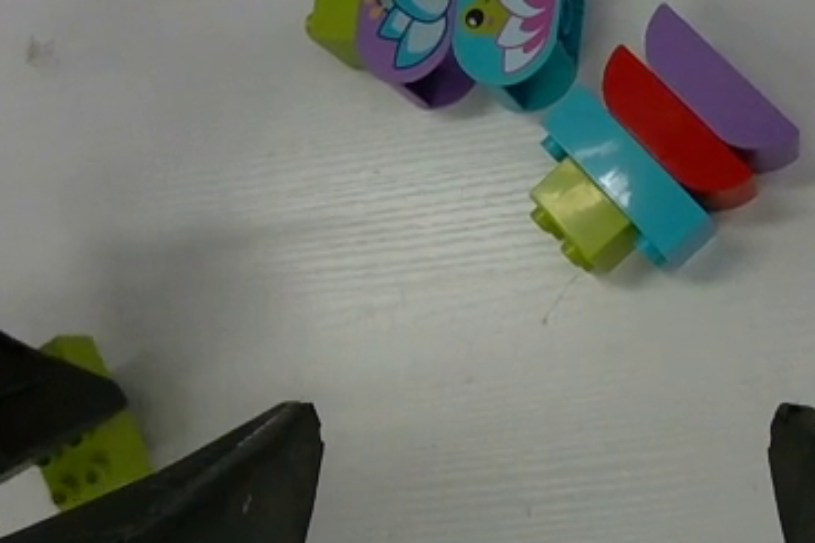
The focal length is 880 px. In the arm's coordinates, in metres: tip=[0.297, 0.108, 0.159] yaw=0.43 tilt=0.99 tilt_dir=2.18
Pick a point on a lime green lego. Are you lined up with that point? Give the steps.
Lime green lego: at (575, 210)
Going straight down, the gripper lands at: (672, 409)
Offset right in the image ≈ -0.025 m
Offset up in the image ≈ 0.065 m
Image right, in the arm's axes = (cos(yaw), sin(yaw)) = (cos(0.43), sin(0.43)) = (0.909, 0.417)
Image up, in the arm's axes = (-sin(yaw), cos(yaw)) = (-0.417, 0.909)
Move = offset right × image right + offset up × image up = -0.025 × (0.909, 0.417) + 0.065 × (-0.417, 0.909) = (-0.050, 0.049) m
Goal = tip + move = (0.297, 0.108) + (-0.050, 0.049) = (0.247, 0.157) m
Length of the move = √((-0.050)² + 0.049²) = 0.070 m
Lined up (within 0.02 m)? 0.070 ≥ 0.02, so no
